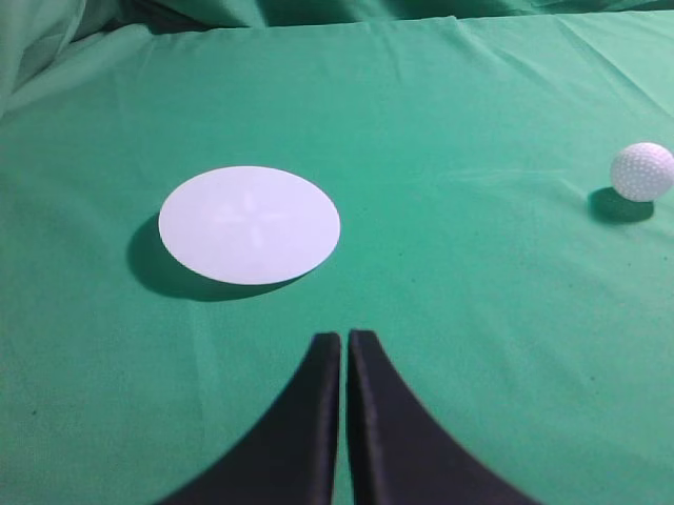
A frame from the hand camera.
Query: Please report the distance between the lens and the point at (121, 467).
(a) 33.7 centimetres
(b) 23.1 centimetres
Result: (b) 23.1 centimetres
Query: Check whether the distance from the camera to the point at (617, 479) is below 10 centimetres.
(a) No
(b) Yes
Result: (a) No
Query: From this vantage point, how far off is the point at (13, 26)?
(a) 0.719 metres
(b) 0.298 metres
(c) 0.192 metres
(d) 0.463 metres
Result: (d) 0.463 metres
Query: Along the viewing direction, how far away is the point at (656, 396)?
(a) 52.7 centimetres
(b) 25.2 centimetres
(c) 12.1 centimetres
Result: (b) 25.2 centimetres
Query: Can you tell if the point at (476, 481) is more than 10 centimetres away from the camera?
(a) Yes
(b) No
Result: (b) No
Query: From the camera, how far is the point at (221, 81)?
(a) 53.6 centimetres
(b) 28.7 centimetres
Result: (a) 53.6 centimetres
